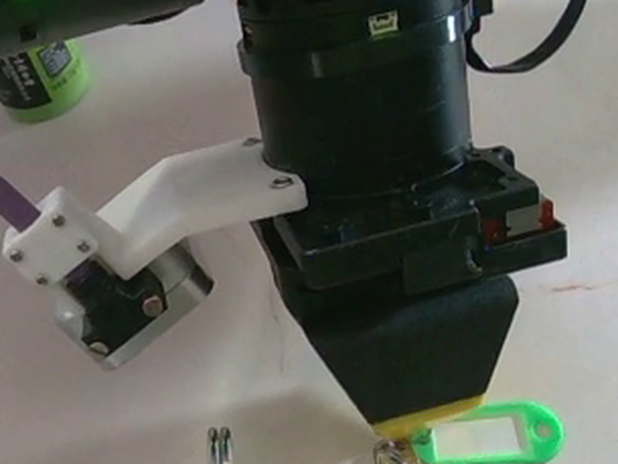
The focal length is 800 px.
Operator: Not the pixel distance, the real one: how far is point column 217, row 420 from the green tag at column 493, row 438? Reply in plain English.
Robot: Straight line: 4 inches.
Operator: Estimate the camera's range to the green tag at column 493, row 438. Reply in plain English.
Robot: The green tag at column 493, row 438 sits about 11 inches away.
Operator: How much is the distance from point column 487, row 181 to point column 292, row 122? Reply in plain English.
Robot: Roughly 2 inches in a straight line.
